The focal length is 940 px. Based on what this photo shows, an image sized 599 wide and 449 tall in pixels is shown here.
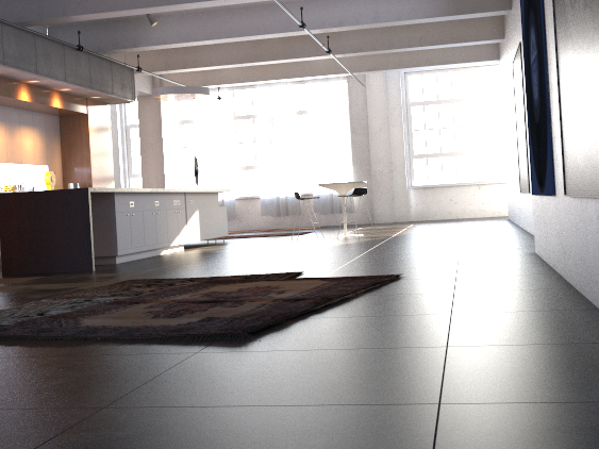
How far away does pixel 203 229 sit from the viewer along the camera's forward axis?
15793 mm

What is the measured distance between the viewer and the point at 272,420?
2.83 metres

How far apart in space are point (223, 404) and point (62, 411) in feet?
1.78

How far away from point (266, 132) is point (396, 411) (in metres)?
21.6

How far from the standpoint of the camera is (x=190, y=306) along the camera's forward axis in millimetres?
5879

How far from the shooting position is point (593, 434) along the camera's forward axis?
2.49 metres

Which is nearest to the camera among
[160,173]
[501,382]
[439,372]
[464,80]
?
[501,382]

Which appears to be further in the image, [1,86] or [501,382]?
[1,86]

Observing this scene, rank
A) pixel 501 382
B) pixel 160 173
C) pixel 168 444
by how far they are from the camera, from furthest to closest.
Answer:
1. pixel 160 173
2. pixel 501 382
3. pixel 168 444

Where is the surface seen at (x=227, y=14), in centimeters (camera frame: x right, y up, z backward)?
(-122, 353, -1570)

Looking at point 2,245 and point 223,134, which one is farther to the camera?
point 223,134

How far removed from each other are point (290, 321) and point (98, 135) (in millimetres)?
12478

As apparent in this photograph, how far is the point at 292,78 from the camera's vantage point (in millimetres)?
21367

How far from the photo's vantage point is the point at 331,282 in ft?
23.3

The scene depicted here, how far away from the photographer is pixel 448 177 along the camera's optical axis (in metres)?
23.8

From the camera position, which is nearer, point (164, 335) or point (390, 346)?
point (390, 346)

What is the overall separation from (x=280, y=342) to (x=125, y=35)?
1256 cm

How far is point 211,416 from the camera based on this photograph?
115 inches

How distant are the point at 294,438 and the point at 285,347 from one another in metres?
1.65

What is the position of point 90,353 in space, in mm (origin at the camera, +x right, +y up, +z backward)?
(-971, -602, -4361)

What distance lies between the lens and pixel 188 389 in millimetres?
3367

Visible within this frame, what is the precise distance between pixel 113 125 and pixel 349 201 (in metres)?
6.61

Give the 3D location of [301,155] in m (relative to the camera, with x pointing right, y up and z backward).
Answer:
(0.05, 1.77, -24.28)
